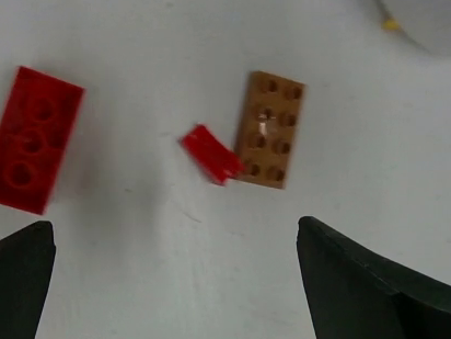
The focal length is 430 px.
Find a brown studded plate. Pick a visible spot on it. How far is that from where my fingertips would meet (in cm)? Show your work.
Where the fingertips would meet: at (175, 229), depth ~ 14.9 cm
Brown studded plate: at (274, 99), depth ~ 24.9 cm
Forward = object depth - fingertip depth = 24.9 - 14.9 = 10.0 cm
Right of the fingertips ~ 5.3 cm
Down from the fingertips ~ -6.2 cm
Straight-line distance = sqrt(forward**2 + right**2 + down**2) = sqrt(10.0**2 + 5.3**2 + (-6.2)**2) = 12.9 cm
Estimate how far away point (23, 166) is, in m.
0.20
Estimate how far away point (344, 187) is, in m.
0.28
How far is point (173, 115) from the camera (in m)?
0.24
